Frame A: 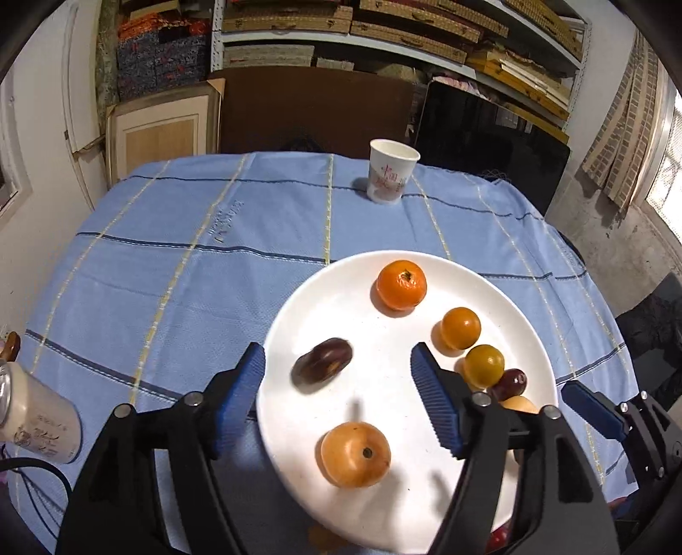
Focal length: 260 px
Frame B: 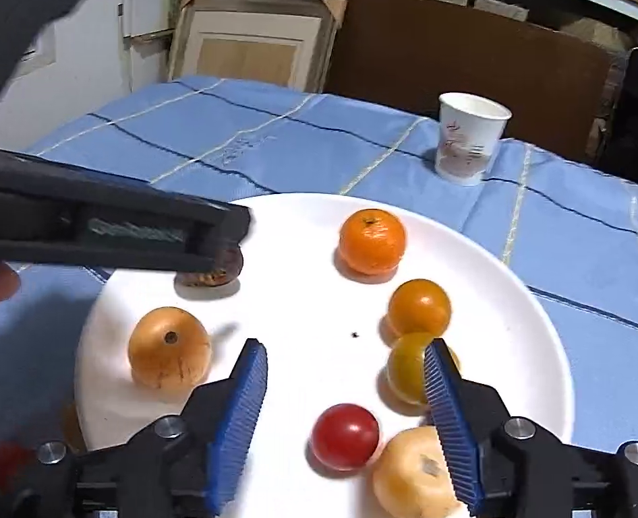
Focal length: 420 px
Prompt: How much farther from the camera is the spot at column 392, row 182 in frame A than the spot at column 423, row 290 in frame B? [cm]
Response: 12.0 centimetres

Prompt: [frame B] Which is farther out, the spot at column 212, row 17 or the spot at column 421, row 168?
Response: the spot at column 212, row 17

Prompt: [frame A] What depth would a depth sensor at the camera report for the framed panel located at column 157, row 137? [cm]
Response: about 83.1 centimetres

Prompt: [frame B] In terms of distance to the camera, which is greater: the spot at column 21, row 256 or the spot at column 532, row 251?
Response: the spot at column 532, row 251

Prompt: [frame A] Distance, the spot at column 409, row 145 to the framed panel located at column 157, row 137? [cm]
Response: about 115.2 centimetres

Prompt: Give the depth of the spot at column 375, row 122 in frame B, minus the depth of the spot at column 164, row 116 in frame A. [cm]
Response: -27.0 centimetres

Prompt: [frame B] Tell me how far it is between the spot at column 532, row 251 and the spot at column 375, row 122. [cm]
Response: about 27.9 centimetres

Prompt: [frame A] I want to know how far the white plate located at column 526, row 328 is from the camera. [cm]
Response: about 21.0 centimetres

